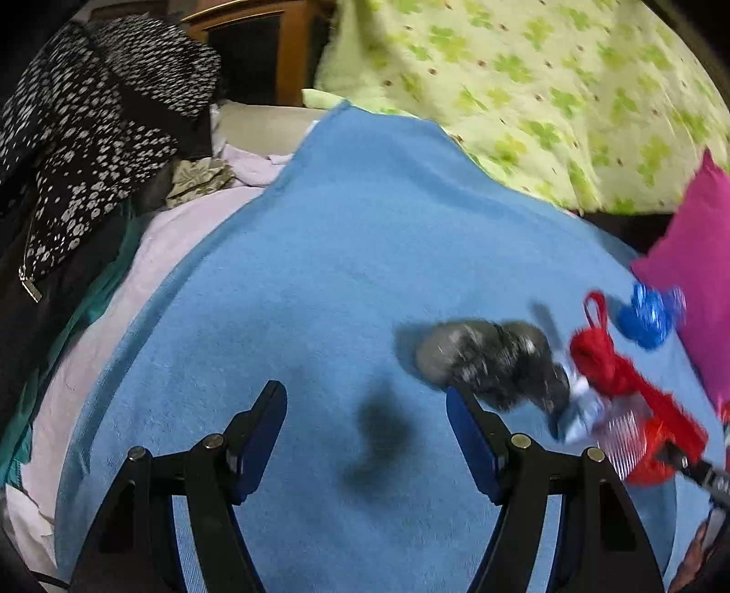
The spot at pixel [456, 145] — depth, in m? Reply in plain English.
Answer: The estimated depth of the spot at pixel [456, 145] from the camera is 0.454 m.
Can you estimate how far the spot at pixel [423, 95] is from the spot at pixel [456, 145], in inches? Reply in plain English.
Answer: As the crow flies, the spot at pixel [456, 145] to the spot at pixel [423, 95] is 9.9 in.
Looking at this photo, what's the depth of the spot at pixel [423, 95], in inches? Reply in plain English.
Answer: The distance from the camera to the spot at pixel [423, 95] is 21.5 in.
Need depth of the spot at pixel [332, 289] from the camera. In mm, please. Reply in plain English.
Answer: The range from the camera to the spot at pixel [332, 289] is 229 mm.
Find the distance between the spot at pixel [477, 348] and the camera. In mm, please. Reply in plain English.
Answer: The camera sees the spot at pixel [477, 348] at a depth of 147 mm.
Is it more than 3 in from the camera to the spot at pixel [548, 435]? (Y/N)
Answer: Y
